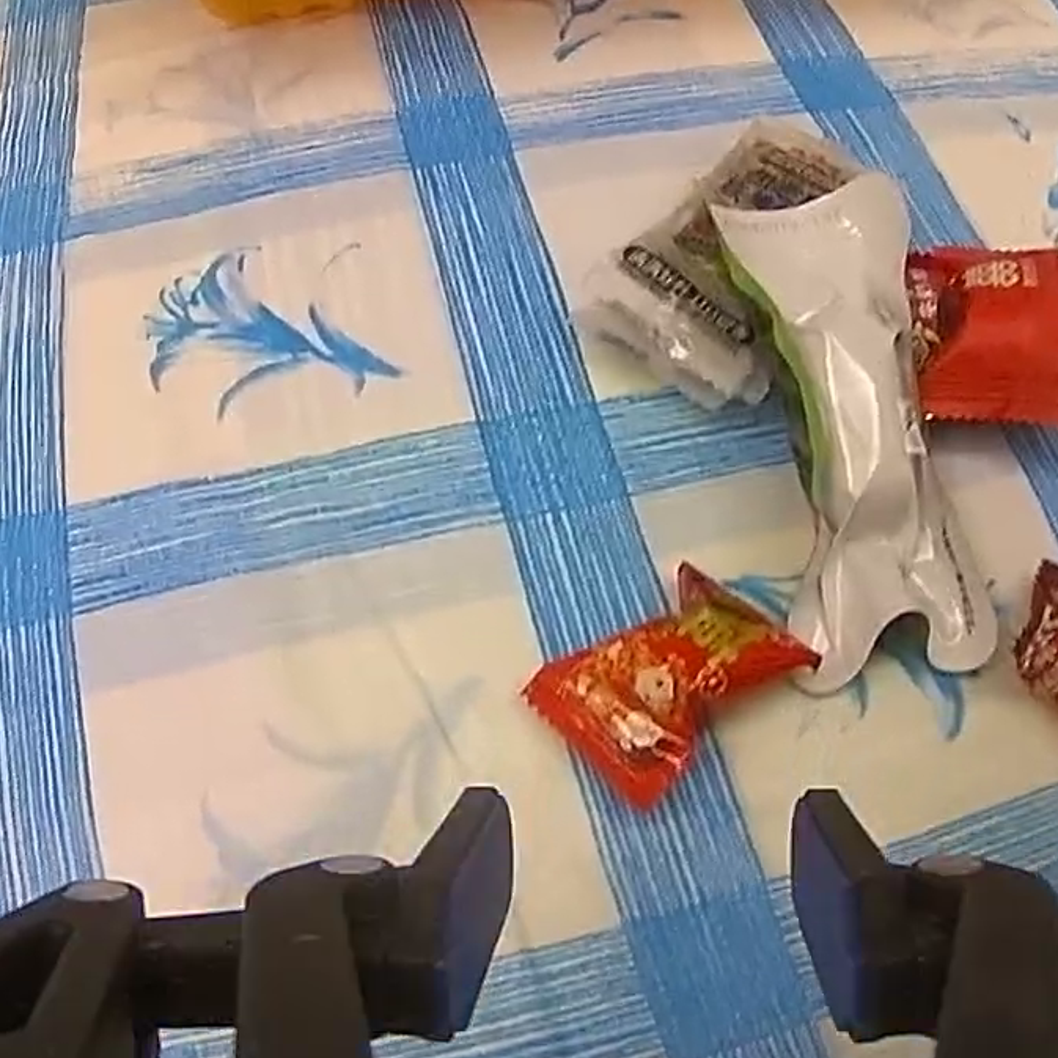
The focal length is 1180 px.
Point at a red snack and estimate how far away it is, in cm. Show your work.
Position in the image: (628, 701)
Edge pixels: (578, 751), (751, 604)
Size in pixels = √((751 − 578)² + (751 − 604)²) = 227 px
Real size ≈ 4.3 cm
Depth = focal length × real size / size in pixels = 1180 × 4.3 / 227 = 22.4 cm
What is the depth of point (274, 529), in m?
0.236
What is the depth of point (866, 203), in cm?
25.1
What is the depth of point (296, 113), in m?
0.302
